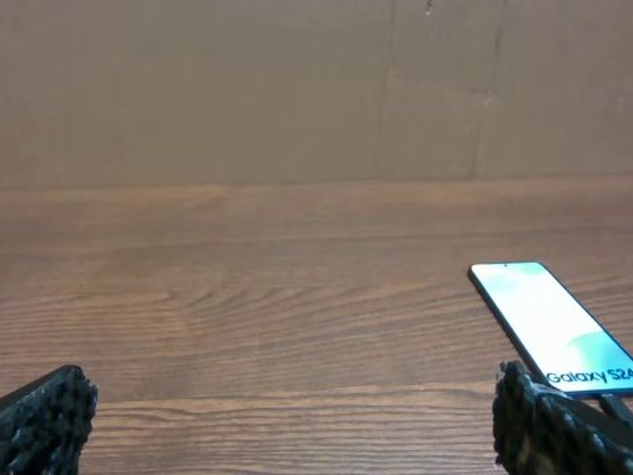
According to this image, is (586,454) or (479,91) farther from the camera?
(479,91)

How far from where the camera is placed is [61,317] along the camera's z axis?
0.363m

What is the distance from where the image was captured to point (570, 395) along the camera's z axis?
0.301 meters

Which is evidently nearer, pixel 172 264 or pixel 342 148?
pixel 172 264

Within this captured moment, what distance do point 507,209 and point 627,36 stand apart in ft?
0.923

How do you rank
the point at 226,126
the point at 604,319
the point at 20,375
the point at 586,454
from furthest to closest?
1. the point at 226,126
2. the point at 604,319
3. the point at 20,375
4. the point at 586,454

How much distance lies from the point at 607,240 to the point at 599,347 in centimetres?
21.2

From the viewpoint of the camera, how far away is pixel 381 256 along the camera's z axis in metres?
0.457

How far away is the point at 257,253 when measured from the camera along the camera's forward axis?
0.454 metres

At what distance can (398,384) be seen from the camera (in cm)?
31.0

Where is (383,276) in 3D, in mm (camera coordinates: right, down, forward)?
(65, 38, 425)

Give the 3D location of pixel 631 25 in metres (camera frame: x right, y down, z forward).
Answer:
(0.409, -0.275, 0.570)

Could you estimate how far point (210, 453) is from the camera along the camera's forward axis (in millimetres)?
258

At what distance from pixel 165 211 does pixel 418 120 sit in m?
0.364

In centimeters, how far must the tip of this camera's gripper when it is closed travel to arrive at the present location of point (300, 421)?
20.5

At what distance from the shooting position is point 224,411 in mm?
285

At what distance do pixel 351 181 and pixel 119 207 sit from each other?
0.321m

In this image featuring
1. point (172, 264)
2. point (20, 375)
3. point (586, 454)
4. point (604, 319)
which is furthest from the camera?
point (172, 264)

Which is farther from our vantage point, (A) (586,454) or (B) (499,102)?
(B) (499,102)

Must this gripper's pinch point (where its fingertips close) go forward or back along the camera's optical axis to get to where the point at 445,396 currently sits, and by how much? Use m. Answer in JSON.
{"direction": "forward", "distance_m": 0.207}

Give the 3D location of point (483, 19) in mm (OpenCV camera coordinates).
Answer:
(210, -276, 548)

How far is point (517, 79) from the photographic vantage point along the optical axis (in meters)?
0.590

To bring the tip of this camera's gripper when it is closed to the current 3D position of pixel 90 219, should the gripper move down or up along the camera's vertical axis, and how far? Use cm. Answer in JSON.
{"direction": "up", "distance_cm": 5.6}

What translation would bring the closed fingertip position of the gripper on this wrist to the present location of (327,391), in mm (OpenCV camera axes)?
(13, 75, 208)

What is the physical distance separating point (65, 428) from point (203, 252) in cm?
37.8

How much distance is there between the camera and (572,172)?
2.191 ft

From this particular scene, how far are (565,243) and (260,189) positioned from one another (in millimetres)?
381
